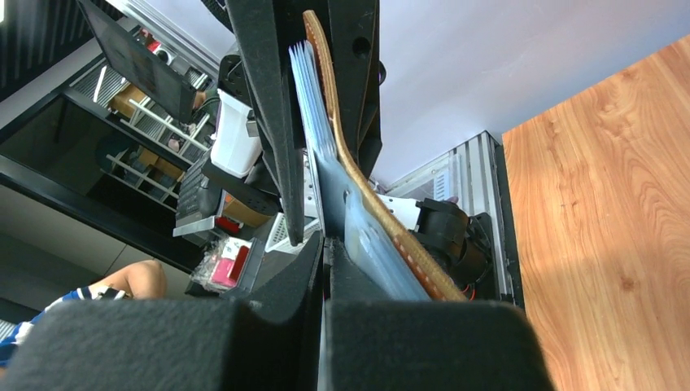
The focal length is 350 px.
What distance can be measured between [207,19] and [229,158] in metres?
0.360

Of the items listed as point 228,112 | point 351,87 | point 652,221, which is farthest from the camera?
point 652,221

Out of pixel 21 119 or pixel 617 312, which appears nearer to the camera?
pixel 617 312

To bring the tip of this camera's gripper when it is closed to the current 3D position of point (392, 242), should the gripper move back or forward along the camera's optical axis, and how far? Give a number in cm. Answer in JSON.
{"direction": "back", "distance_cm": 6.2}

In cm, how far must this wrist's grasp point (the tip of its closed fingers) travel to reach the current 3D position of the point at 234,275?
370.6

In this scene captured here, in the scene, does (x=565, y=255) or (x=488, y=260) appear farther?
(x=488, y=260)

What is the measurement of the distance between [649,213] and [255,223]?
4.531m

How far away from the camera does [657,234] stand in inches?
15.15

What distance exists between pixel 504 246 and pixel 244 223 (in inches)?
176.39

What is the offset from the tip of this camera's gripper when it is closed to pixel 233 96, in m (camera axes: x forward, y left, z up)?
(0.174, 0.094, 0.109)

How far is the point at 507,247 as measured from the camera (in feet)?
1.761

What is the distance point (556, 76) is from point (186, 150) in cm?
439.8

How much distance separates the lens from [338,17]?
0.147 m

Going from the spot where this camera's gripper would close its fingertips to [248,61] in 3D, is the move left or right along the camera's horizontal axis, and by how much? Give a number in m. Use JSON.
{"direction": "left", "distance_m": 0.033}

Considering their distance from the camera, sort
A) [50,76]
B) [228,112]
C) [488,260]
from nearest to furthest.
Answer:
[228,112] → [488,260] → [50,76]

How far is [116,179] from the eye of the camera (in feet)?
13.574

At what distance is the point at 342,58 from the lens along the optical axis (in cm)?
14.9

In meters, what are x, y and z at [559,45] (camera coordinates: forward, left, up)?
(0.561, -0.352, 0.240)

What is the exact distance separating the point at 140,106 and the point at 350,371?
4631 millimetres

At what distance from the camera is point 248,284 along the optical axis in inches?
141.23

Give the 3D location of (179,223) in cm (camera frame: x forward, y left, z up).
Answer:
(86.3, 40.2, -7.4)

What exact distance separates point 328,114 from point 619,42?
2.111 ft

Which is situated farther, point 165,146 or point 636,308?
point 165,146

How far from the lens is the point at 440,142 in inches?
29.92

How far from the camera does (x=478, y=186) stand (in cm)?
64.4

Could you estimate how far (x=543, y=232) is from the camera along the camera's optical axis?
490 millimetres

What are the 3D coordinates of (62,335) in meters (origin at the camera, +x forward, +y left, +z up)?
(0.032, 0.026, -0.013)
